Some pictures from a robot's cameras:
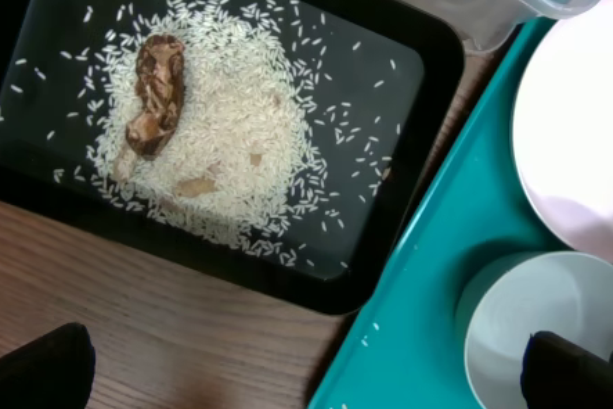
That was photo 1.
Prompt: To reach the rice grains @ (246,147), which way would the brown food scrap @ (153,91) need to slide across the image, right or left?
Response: Right

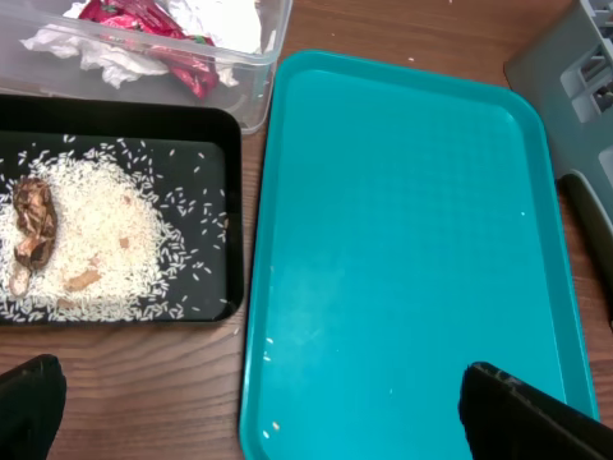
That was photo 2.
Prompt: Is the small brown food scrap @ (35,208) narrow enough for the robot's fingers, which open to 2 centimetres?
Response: No

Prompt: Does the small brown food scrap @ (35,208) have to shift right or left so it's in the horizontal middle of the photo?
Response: Right

